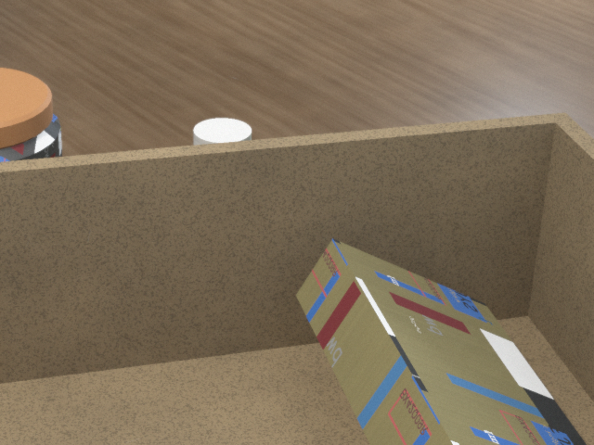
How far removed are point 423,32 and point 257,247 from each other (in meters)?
0.497

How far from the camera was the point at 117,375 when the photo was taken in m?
0.658

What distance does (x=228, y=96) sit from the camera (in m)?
0.970

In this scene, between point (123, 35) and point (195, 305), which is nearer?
point (195, 305)

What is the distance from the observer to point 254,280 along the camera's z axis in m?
0.659

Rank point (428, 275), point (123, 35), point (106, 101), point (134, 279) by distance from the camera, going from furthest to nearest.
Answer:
point (123, 35) → point (106, 101) → point (428, 275) → point (134, 279)

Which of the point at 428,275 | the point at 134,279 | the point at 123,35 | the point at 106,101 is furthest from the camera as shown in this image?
the point at 123,35

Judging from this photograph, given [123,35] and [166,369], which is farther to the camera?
[123,35]

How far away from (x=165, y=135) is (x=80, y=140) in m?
0.059

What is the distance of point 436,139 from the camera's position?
64.7 cm

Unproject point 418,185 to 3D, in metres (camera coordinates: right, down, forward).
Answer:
(0.061, -0.018, 0.658)

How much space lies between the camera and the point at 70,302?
63.7cm

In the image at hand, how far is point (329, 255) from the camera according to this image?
62.5cm

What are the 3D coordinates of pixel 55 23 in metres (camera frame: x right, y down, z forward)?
(-0.201, -0.166, 1.089)

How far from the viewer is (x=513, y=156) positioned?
664 mm

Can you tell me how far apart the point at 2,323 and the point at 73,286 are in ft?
0.127

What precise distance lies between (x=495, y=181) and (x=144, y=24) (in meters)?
0.504

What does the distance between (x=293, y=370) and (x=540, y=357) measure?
0.428ft

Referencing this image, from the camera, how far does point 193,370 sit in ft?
2.179

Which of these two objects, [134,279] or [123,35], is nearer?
[134,279]

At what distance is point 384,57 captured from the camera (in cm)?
104.9

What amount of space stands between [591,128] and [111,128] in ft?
1.126

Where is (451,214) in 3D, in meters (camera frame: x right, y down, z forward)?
(0.079, -0.004, 0.672)
